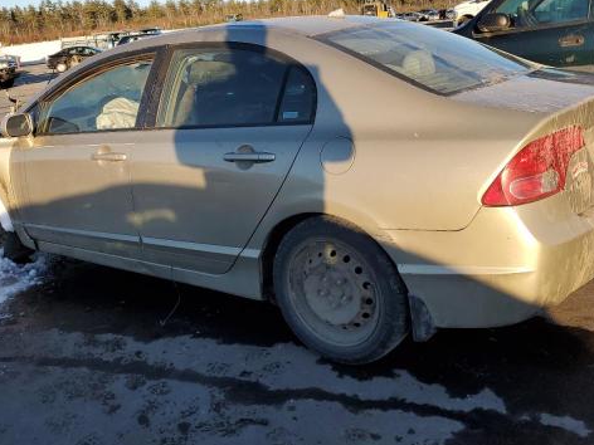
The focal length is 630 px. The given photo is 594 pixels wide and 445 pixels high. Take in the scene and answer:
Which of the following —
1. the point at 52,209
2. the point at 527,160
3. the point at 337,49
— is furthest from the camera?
the point at 52,209

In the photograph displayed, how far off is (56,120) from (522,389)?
3.24 metres

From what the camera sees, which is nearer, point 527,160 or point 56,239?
point 527,160

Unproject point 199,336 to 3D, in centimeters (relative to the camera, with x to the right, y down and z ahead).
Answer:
(-54, 63, 351)

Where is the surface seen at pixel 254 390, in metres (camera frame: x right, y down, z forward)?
(-0.20, 0.78, 2.94)

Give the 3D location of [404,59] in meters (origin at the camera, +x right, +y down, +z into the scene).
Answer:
(0.54, -0.82, 3.11)

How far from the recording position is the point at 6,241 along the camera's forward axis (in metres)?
4.69

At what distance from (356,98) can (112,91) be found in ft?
5.98

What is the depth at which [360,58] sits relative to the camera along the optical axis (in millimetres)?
2966

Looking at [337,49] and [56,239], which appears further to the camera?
[56,239]

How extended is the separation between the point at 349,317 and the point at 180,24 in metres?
62.5

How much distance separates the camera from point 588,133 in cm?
281

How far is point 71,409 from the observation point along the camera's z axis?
9.59ft

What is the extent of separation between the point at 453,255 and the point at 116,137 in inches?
82.5

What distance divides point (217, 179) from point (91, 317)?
140cm

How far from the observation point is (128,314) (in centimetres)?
388

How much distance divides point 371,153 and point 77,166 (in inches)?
79.3

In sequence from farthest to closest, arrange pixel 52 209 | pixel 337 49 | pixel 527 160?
1. pixel 52 209
2. pixel 337 49
3. pixel 527 160

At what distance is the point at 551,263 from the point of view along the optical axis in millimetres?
2513

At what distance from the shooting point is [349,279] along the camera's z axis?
296 centimetres

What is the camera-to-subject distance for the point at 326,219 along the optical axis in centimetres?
287

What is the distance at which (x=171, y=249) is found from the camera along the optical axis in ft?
11.5

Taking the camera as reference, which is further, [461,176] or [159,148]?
[159,148]
